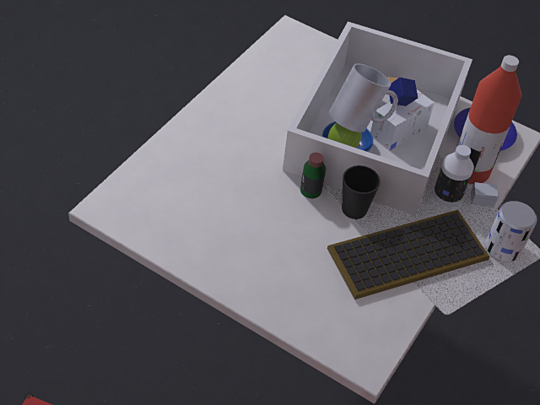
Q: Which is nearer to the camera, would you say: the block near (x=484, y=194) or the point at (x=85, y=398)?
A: The block near (x=484, y=194) is nearer the lens.
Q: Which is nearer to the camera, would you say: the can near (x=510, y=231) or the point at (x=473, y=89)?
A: The can near (x=510, y=231) is nearer the lens.
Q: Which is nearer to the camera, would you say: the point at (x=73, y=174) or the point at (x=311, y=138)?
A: The point at (x=311, y=138) is nearer the lens.
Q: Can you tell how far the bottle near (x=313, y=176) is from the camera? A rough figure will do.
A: Looks like 6 ft.
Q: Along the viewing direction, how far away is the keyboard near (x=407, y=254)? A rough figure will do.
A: The depth is 6 ft.
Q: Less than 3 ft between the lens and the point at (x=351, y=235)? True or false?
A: false
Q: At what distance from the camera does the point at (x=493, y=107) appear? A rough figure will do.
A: Depth: 6 ft.
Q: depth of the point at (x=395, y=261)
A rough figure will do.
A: Looks like 6 ft.
